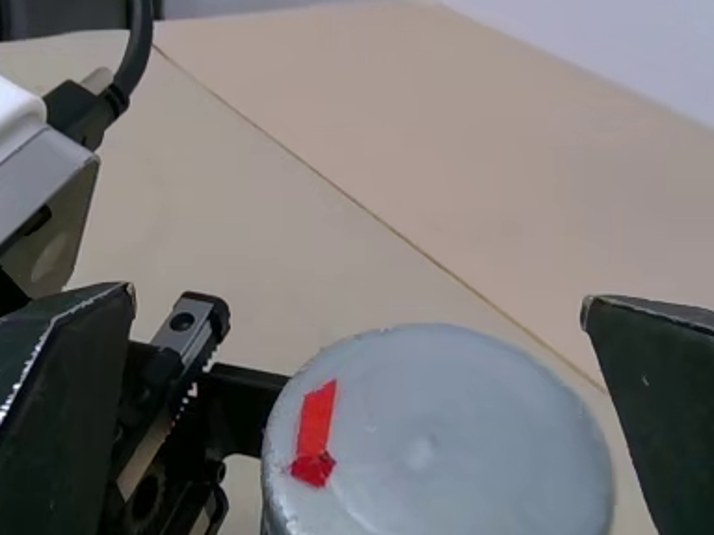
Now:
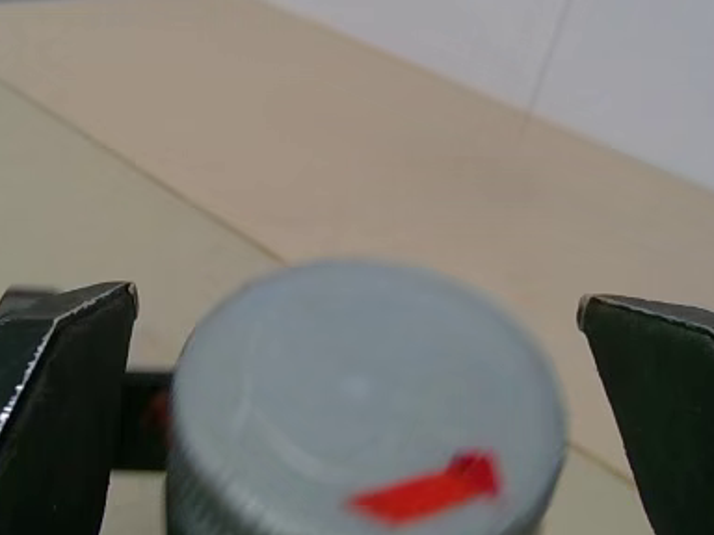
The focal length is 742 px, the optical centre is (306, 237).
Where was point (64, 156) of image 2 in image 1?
[251, 165]
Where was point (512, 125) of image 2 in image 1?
[712, 148]
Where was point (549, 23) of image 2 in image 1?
out of view
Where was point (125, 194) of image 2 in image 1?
[303, 204]
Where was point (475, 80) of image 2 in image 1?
[674, 99]
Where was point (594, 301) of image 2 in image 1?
on the gripper
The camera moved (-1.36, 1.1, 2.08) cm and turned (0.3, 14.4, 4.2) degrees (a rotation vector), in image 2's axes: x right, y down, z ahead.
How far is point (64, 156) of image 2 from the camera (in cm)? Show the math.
In image 1: (251, 165)
Lens distortion: small
Without the rotation = (251, 165) rotated by (-0.3, -14.4, -4.2) degrees = (51, 177)
Shift in y = 177 - 156 = 21 px
Pixels from centre = 177 - 237 = -60 px
Depth = (focal length · move down - pixels from centre · move ahead) / shift = (742 · 1.1 - (-60) · 2.08) / 21 = (816.2 - (-124.8)) / 21 = 941 / 21 = 44.8 cm
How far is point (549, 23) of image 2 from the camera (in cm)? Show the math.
In image 1: out of view, so can't triangulate
Estimated depth ≈ 67.2 cm
